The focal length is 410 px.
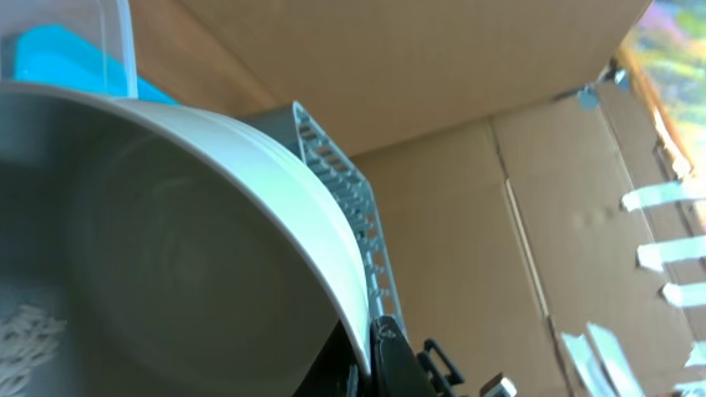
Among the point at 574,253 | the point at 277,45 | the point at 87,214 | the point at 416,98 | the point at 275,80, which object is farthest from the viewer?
the point at 574,253

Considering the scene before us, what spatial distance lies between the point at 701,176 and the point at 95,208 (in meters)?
1.303

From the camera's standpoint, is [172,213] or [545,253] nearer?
[172,213]

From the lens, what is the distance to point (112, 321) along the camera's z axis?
14.1 centimetres

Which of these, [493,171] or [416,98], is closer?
[416,98]

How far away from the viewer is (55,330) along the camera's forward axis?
5.11 inches

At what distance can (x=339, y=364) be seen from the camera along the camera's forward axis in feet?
0.226

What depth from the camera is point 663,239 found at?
100.6 cm

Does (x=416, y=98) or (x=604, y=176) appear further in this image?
(x=604, y=176)

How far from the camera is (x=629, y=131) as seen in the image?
107.0 centimetres

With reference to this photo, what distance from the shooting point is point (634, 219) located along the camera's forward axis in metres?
1.034

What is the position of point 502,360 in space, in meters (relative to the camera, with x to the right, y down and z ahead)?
(0.393, 0.425, 1.053)

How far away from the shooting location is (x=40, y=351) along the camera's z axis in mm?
126

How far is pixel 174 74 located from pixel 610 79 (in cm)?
114.8

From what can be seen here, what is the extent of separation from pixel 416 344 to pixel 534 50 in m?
0.799

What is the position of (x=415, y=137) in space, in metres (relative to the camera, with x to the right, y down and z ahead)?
(0.191, -0.187, 1.231)

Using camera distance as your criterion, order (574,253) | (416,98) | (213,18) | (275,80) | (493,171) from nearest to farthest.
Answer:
(213,18)
(275,80)
(416,98)
(574,253)
(493,171)

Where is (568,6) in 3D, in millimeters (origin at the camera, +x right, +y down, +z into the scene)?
(403, -358, 729)

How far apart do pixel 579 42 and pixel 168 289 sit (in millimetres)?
982

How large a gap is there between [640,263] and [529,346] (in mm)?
358

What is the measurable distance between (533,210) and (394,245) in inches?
15.91

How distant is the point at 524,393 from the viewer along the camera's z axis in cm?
102.4

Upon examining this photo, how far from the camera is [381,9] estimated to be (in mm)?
639
